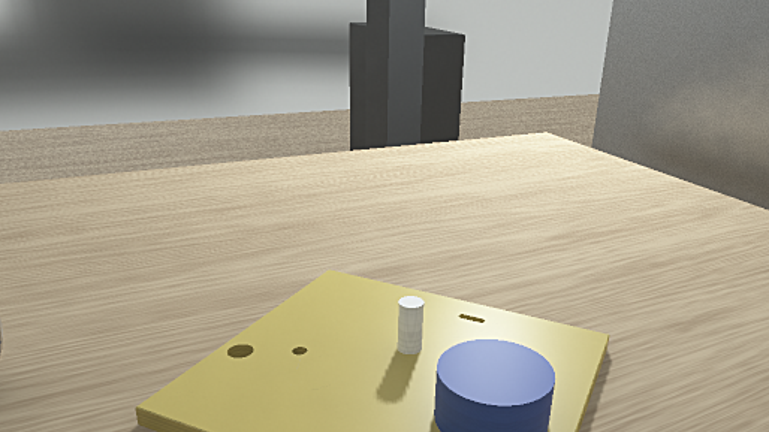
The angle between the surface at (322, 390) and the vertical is 90 deg.
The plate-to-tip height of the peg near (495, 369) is 2.4cm.
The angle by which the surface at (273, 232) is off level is 0 deg.
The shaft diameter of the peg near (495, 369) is 4.9cm.
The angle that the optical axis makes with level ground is 20 deg.
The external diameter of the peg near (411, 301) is 1.2cm.
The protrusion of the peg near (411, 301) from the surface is 2.6cm.
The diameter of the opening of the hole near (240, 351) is 1.3cm.
